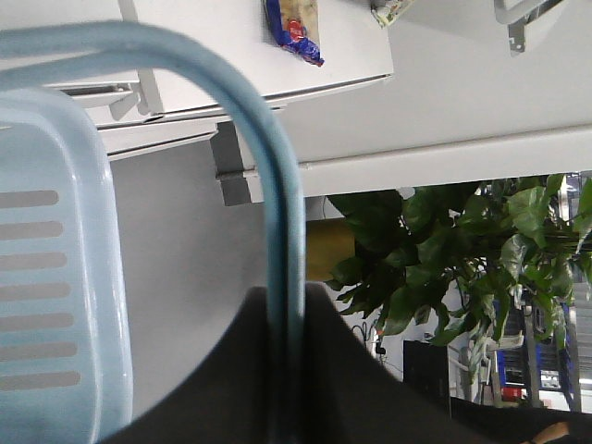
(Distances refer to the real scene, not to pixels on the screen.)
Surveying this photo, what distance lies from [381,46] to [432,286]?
3.292ft

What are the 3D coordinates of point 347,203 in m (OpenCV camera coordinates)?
(0.250, 0.002, 1.815)

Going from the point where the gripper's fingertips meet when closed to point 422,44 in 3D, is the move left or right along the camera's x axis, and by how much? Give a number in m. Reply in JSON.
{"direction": "right", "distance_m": 0.340}

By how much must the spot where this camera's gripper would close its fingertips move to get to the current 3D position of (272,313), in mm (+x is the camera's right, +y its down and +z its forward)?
(-3, -6, -20)

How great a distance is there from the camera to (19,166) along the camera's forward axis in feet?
0.800

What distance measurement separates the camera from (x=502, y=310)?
1573mm

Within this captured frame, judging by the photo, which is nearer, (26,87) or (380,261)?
(26,87)

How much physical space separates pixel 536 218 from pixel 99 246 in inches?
54.10

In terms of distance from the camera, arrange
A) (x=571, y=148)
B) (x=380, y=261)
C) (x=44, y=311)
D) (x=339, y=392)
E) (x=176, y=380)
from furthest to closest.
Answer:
(x=380, y=261) → (x=176, y=380) → (x=571, y=148) → (x=44, y=311) → (x=339, y=392)

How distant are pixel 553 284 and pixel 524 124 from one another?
0.654 meters

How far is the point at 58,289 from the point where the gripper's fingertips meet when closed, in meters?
0.181

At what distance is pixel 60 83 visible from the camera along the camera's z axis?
1.101ft

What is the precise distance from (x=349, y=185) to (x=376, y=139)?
0.167m

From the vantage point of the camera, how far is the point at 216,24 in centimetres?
52.4

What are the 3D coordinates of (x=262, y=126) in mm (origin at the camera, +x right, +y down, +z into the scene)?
(-4, -15, 89)

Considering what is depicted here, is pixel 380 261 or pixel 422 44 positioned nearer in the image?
pixel 422 44

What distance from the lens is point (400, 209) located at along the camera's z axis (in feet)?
5.780

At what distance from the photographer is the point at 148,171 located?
4.383 feet

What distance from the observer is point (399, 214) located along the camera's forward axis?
5.754 feet

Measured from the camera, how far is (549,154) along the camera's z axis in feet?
3.641

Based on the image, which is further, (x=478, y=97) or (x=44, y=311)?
(x=478, y=97)

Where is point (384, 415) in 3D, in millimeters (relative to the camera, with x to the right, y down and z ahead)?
(15, 31, 67)

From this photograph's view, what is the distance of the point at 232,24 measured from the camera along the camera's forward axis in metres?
0.549

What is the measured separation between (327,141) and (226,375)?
1.328 meters

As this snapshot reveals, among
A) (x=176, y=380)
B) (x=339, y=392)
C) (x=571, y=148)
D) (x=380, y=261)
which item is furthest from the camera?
(x=380, y=261)

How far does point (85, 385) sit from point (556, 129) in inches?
46.50

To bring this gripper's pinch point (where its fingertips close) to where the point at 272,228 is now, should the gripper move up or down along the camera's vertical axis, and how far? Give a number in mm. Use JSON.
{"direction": "up", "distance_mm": 25}
